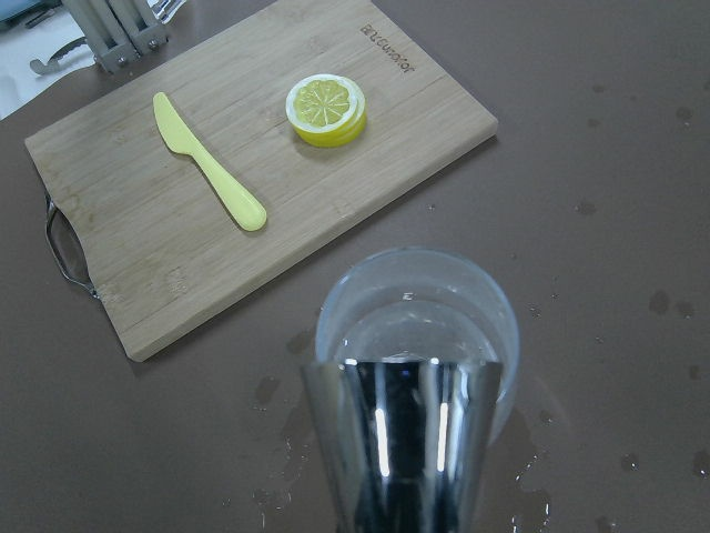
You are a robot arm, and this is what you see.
Depth reading at the cup seen at (402,433)?
[A] 2.7 inches
[B] 10.4 inches
[C] 4.2 inches
[D] 6.6 inches
C
Give me the depth of pixel (286,59).
[A] 18.1 inches
[B] 57.9 inches
[C] 32.3 inches
[D] 10.1 inches
A
Is pixel (105,465) or pixel (586,161) the nearer one?
[A] pixel (105,465)
[B] pixel (586,161)
A
